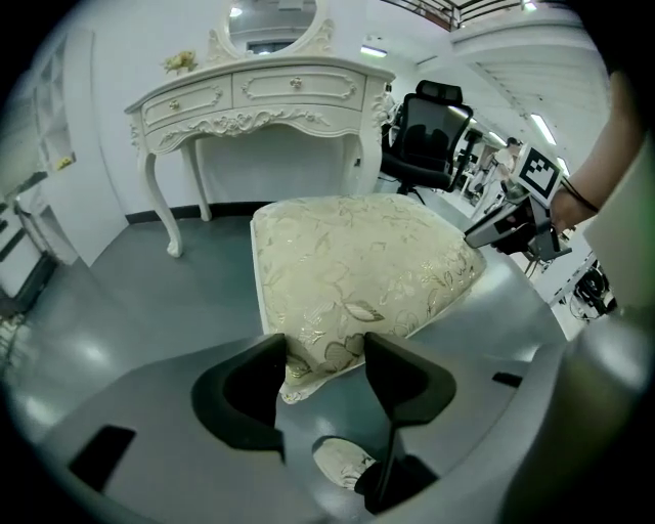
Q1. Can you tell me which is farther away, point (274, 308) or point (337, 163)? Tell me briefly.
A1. point (337, 163)

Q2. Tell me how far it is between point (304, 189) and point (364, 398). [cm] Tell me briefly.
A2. Somewhere around 106.8 centimetres.

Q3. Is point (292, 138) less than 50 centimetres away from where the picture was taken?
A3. No.

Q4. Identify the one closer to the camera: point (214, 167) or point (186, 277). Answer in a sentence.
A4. That's point (186, 277).

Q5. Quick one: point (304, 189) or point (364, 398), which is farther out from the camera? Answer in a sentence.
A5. My answer is point (304, 189).

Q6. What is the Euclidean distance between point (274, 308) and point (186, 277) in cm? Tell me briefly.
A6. Just about 81.3 centimetres.

